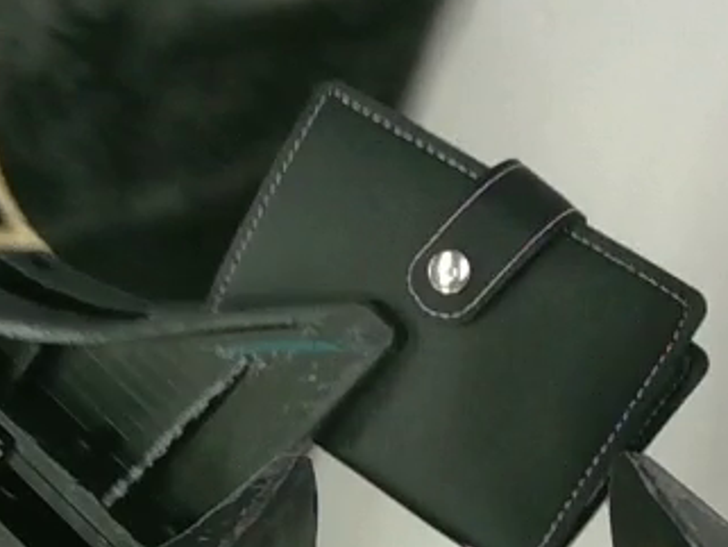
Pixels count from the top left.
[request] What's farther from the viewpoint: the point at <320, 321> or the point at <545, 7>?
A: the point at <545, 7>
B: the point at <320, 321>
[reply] A
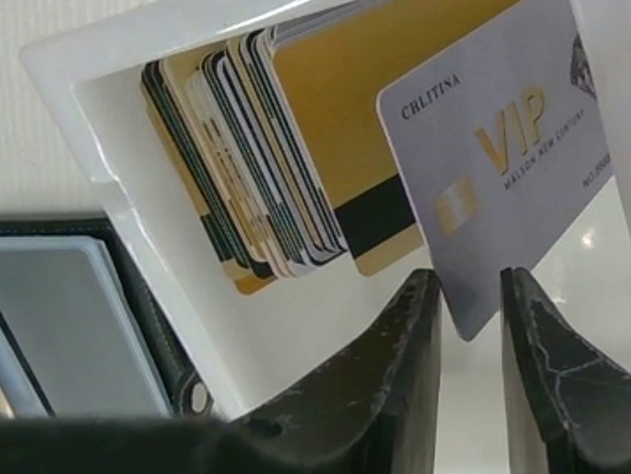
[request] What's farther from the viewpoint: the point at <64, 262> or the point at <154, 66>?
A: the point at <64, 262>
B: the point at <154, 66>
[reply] A
